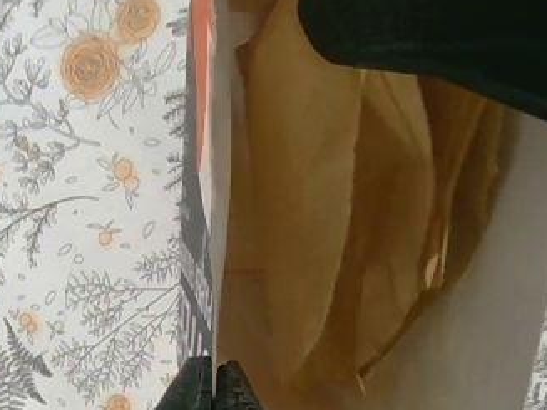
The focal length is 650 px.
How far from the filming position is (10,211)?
0.406m

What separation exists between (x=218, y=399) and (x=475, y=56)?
68mm

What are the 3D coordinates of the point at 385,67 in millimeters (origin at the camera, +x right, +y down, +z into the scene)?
(18, -22, 114)

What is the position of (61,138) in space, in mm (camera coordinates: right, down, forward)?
(-131, -41, 399)

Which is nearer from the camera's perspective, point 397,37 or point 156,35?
point 397,37

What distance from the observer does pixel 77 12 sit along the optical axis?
399 mm

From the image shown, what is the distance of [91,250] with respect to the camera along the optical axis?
0.392m

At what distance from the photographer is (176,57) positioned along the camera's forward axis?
383mm

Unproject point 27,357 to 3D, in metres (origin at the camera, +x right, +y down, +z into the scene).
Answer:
(-0.158, 0.097, 0.400)

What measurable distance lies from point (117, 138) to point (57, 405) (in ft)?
0.566

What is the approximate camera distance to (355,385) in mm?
161

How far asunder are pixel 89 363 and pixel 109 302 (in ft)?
0.138

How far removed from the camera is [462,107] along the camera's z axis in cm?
13.8

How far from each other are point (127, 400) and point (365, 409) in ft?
0.850

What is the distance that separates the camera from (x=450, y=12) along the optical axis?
98 millimetres

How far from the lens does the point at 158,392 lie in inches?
14.92

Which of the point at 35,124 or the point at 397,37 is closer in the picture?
the point at 397,37

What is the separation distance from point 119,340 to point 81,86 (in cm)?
15.6

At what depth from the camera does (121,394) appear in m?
0.385
